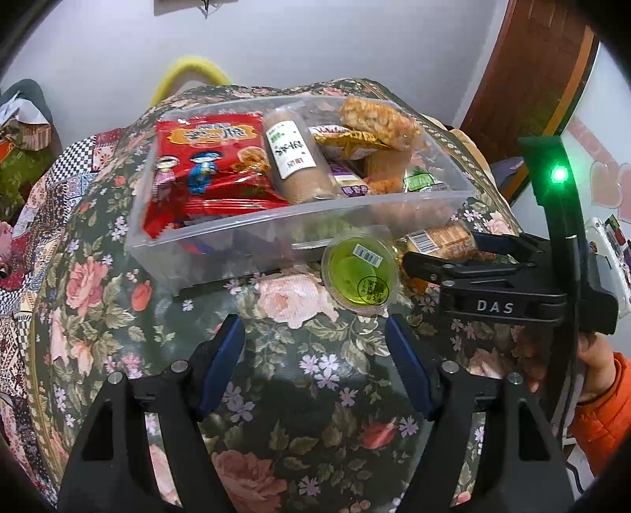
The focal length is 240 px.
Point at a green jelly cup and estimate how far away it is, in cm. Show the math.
Position in the image: (360, 269)
Edge pixels: (322, 275), (398, 272)
Size in the image = sqrt((398 - 322)**2 + (275 - 272)**2) = 76 px
Real size ~ 5.1 cm
Depth = focal length * real size / size in the image = 240 * 5.1 / 76 = 16.1 cm
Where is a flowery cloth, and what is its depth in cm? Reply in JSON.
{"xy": [314, 426], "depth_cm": 12.3}
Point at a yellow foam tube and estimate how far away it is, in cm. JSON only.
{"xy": [215, 73], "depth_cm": 91.4}
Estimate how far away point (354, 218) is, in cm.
15.0
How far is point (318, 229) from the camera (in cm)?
15.1
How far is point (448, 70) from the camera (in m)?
1.26
